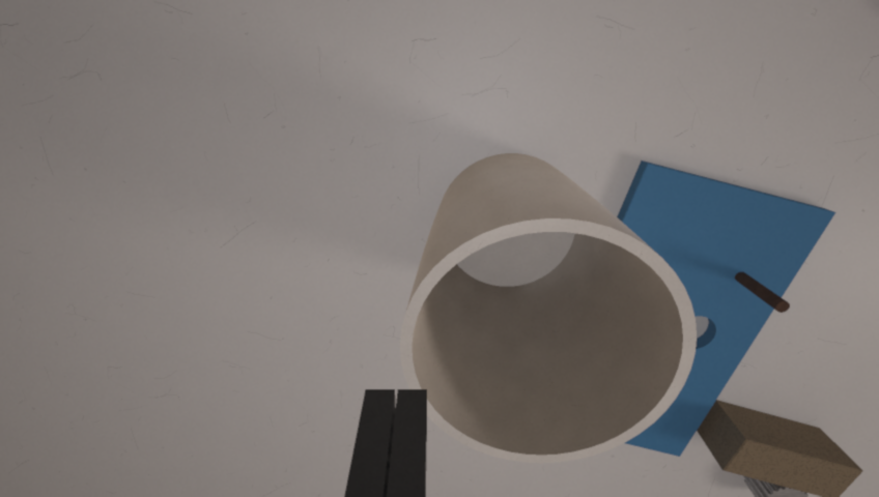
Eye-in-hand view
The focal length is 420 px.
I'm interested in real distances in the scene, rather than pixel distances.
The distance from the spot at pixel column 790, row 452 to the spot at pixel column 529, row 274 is 8 inches.
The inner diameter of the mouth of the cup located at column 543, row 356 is 3 inches.
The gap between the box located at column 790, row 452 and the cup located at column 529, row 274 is 6 inches.
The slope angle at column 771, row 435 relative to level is 90°.
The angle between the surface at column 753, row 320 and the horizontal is 0°.
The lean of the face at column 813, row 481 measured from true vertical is 90°.
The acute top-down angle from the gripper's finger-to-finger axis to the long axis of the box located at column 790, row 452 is 14°.
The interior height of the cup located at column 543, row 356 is 5 inches.
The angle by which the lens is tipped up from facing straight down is 22°.
